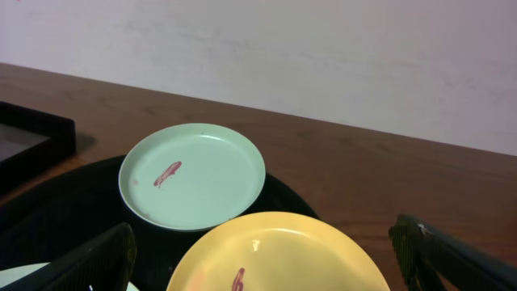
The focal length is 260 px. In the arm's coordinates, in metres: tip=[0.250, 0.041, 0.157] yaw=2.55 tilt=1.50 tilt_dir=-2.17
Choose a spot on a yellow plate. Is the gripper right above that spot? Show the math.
Yellow plate: pixel (273, 250)
Spot straight below the gripper: below the picture
Offset right in the picture ≈ 0.035 m
Offset up in the picture ≈ 0.117 m
Picture right, in the arm's axes = (cos(yaw), sin(yaw)) = (cos(2.55), sin(2.55)) = (-0.830, 0.558)
Picture up, in the arm's axes = (-sin(yaw), cos(yaw)) = (-0.558, -0.830)
Move = offset right × picture right + offset up × picture up = 0.035 × (-0.830, 0.558) + 0.117 × (-0.558, -0.830) = (-0.094, -0.078) m
New position = tip + move = (0.250, 0.041) + (-0.094, -0.078) = (0.156, -0.037) m
Length of the move = √((-0.094)² + (-0.078)²) = 0.122 m
Lined up (within 0.02 m)? 0.122 ≥ 0.02, so no
